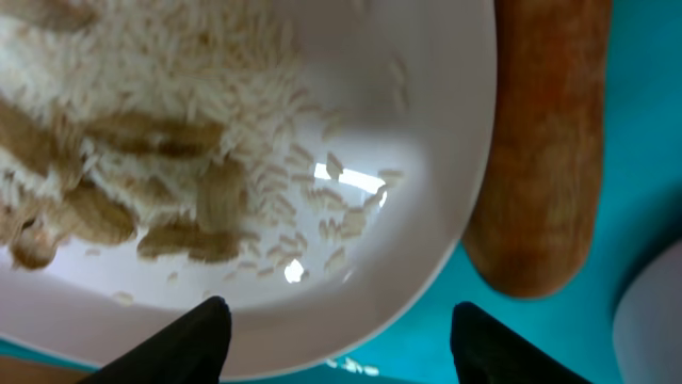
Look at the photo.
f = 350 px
The forward distance from the fingertips along the gripper's pointing direction to the large white plate at x=302, y=321 is 22 mm.
Taken left-right from the claw, the large white plate at x=302, y=321 is located 14 mm to the left.
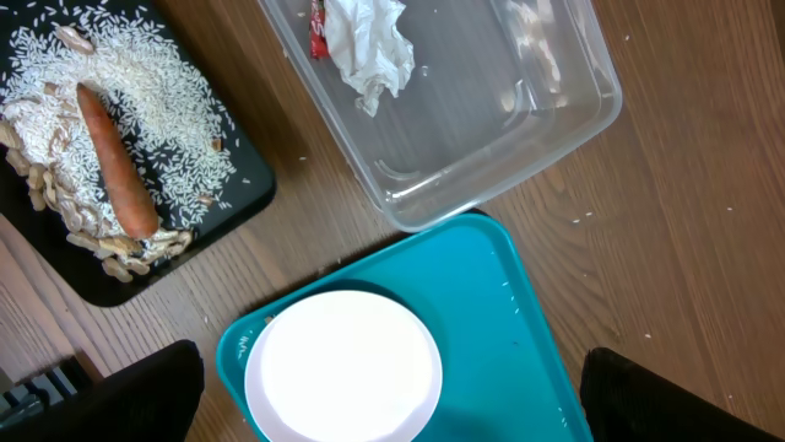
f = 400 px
The forward distance from the fingertips along the gripper's pointing direction to the black tray at x=102, y=290 is 205 mm.
Taken left-right from the claw, the red wrapper at x=320, y=53 is located 60 mm to the left.
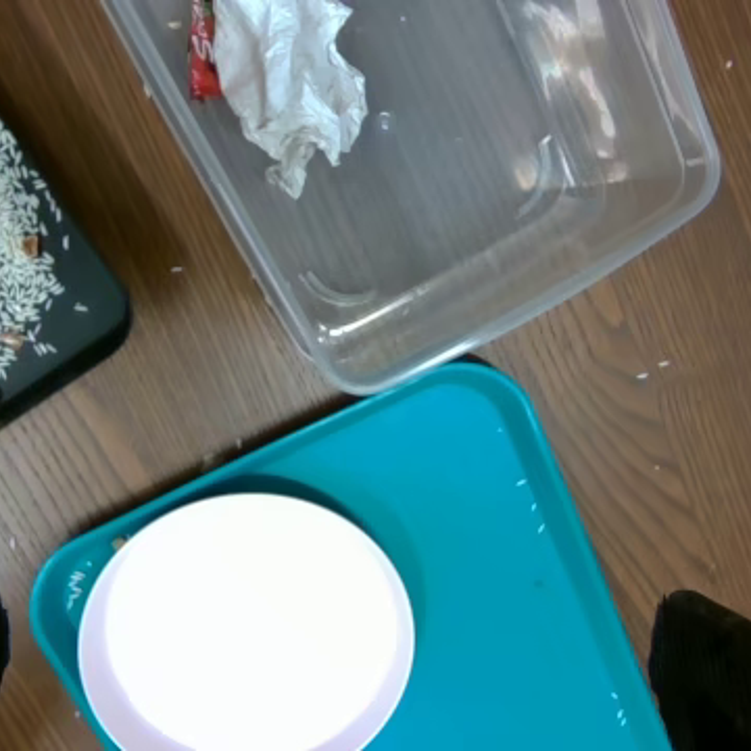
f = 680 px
The forward distance from the fingertips along the gripper's pointing direction to the red wrapper at x=207, y=90 is 277 mm.
Taken left-right from the claw, the red wrapper at x=207, y=90 is located 60 mm to the left.
